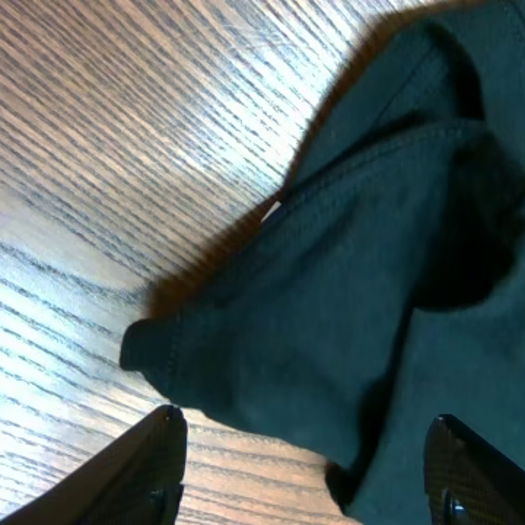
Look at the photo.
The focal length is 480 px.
Give the distance from the end effector fingertips to the black garment at x=503, y=271.
(a) 24 mm
(b) 212 mm
(c) 49 mm
(d) 102 mm

(d) 102 mm

